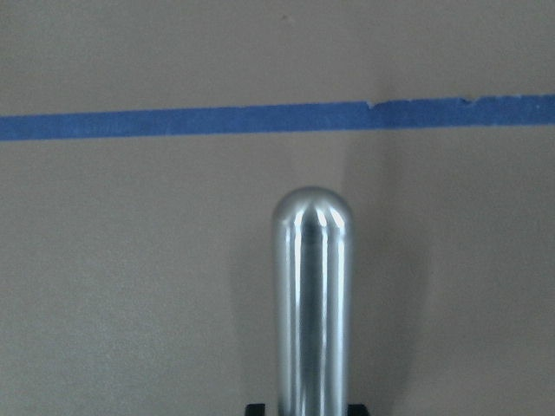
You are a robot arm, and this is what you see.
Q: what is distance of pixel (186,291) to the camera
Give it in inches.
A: It's about 6.5 in away.
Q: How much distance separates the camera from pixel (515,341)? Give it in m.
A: 0.148 m.
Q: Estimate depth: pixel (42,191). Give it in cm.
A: Roughly 16.7 cm from the viewpoint.
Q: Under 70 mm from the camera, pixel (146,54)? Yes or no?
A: No
